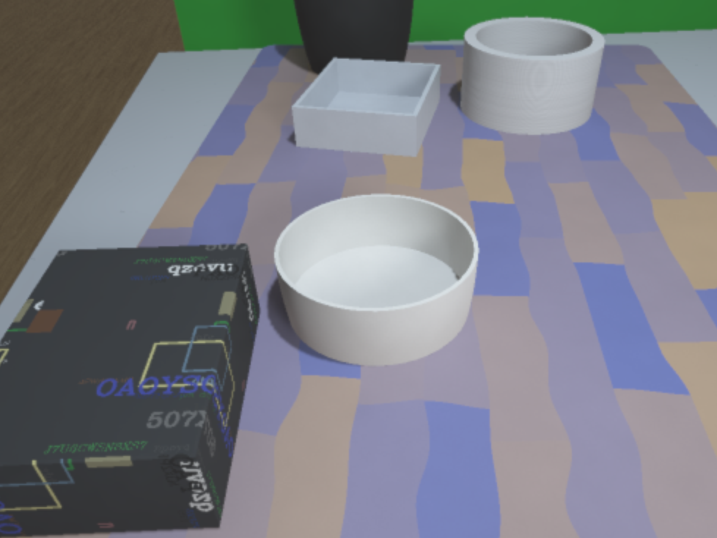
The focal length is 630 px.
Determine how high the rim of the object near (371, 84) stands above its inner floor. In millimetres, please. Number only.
23
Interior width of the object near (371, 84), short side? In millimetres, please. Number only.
72
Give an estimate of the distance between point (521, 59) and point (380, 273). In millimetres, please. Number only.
182
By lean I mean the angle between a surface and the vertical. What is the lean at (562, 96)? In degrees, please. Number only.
0
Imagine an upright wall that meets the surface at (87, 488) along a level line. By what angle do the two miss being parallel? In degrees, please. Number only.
0
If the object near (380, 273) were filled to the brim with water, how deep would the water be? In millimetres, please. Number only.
27
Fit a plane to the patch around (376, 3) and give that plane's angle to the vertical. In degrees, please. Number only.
3
